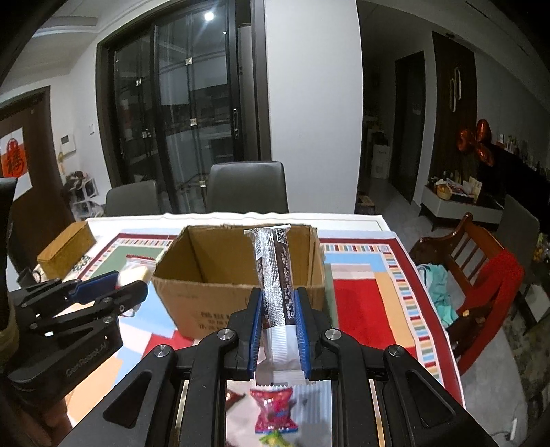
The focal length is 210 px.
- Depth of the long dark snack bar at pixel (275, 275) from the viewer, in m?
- 0.119 m, roughly.
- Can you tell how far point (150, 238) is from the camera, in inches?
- Close to 24.6 in.
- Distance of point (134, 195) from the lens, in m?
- Depth: 0.842 m.
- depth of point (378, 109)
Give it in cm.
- Depth: 299.6 cm.
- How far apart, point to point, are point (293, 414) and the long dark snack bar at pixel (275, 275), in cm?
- Approximately 25.1 cm.
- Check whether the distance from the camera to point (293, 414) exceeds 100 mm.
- yes
